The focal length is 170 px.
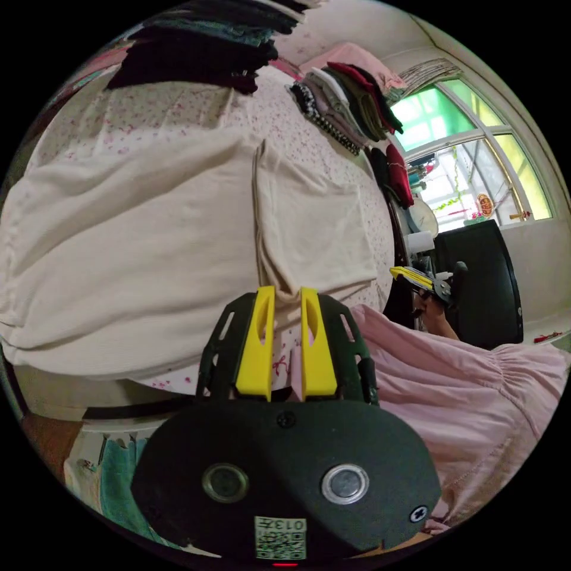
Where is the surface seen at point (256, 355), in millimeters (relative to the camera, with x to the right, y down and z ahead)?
(-15, 30, 75)

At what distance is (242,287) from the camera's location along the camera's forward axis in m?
0.205

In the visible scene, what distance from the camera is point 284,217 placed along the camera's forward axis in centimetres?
26.5

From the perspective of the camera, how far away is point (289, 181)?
292 mm

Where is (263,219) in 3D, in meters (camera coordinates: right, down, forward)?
(-0.036, -0.107, 0.235)

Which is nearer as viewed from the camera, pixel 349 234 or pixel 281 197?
pixel 281 197

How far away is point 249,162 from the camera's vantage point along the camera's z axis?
230mm

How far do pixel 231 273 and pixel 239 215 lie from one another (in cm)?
8.6

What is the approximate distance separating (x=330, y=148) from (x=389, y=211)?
54.2 cm

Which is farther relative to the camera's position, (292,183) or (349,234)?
(349,234)

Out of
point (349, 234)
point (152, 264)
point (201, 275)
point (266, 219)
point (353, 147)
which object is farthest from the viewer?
point (353, 147)

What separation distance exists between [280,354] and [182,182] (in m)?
0.270

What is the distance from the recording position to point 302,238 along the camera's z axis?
11.22 inches

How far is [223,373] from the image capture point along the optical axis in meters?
0.065

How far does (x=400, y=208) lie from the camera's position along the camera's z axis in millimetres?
886

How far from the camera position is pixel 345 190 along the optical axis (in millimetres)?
445

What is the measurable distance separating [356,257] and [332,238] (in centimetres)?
9.6

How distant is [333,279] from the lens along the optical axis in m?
0.319

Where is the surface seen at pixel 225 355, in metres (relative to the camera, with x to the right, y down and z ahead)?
(-0.029, 0.031, 0.073)

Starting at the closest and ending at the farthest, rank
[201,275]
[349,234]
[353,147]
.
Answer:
[201,275], [349,234], [353,147]

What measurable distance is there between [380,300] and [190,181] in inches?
22.07

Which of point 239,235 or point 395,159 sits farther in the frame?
point 395,159

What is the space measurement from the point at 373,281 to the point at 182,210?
49.9cm
